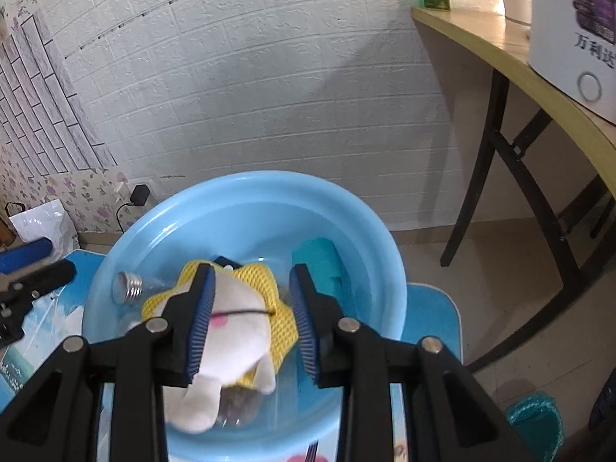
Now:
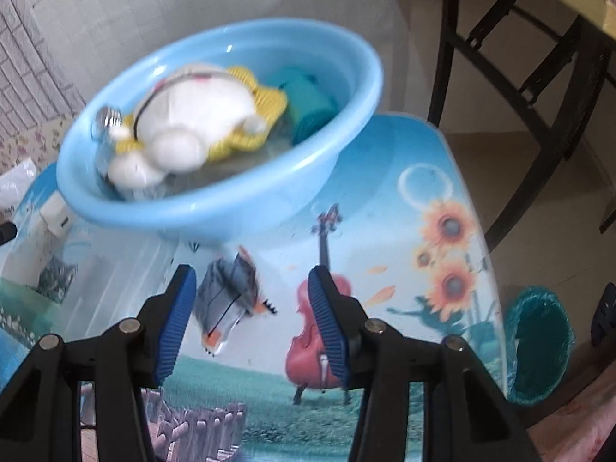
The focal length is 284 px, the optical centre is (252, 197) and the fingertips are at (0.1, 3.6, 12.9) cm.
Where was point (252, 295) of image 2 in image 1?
out of view
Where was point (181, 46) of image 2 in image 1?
[206, 190]
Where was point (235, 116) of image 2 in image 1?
[248, 363]
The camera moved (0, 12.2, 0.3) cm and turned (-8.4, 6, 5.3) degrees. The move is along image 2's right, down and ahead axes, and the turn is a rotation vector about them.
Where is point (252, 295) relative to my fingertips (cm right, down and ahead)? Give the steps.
Match in image 1: out of view, so can't triangulate
Depth by eye: about 15.0 cm
Right of the camera: about 0.0 cm
Down from the camera: about 5.4 cm
From the fingertips = (right, down, depth) - fingertips = (0.0, 5.4, 15.0) - (0.1, 3.6, 12.9) = (-0.1, 1.8, 2.1) cm
Between the fingers? no
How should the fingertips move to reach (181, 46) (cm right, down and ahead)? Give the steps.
Match in image 1: (206, 190)
Lens distortion: too large to triangulate
Depth by eye: about 27.5 cm
Right of the camera: about -7.8 cm
Down from the camera: about -16.6 cm
From the fingertips = (right, down, depth) - fingertips = (-7.8, -16.6, 27.5) - (0.1, 3.6, 12.9) = (-7.9, -20.2, 14.6) cm
Between the fingers? no
